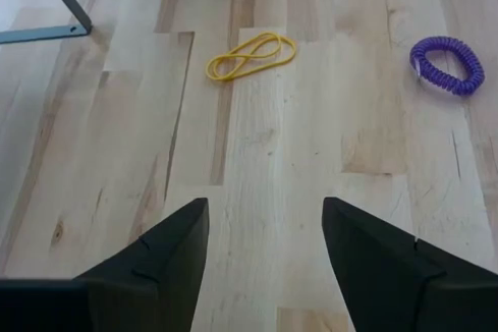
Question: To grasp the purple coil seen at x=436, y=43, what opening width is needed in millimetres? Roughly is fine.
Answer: 54 mm.

